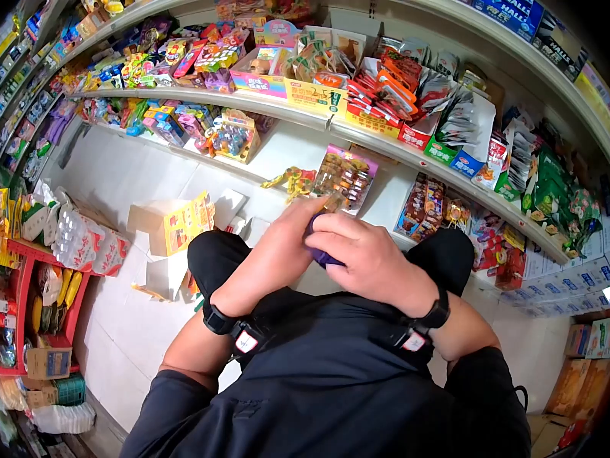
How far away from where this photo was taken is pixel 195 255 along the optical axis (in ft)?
1.66

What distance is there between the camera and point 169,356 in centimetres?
27.9

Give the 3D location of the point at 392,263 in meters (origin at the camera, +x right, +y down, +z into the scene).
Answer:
(0.101, 0.040, 0.256)

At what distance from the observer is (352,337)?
0.30 metres

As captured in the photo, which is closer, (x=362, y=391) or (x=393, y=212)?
(x=362, y=391)

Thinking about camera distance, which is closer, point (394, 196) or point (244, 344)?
point (244, 344)

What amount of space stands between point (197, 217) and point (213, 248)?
0.54 m

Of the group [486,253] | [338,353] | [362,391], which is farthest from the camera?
[486,253]

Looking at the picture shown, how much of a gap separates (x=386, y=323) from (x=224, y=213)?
0.94m

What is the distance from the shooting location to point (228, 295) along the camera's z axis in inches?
10.87

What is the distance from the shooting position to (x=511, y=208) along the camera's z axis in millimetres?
433

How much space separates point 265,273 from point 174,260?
33.87 inches

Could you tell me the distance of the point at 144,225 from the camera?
2.948ft

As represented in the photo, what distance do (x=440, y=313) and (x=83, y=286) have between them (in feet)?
5.18

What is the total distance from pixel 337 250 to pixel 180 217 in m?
0.98

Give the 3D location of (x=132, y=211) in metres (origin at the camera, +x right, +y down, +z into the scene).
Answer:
(-0.764, -0.080, 0.837)

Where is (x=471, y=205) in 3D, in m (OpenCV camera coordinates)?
(0.713, -0.102, 0.813)

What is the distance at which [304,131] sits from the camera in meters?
1.01

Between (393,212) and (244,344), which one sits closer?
(244,344)

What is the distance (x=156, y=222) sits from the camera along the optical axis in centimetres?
95.5

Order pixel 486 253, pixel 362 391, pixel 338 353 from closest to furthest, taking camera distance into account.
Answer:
pixel 362 391
pixel 338 353
pixel 486 253

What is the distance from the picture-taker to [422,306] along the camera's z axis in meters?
0.26

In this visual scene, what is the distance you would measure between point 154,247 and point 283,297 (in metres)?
0.74
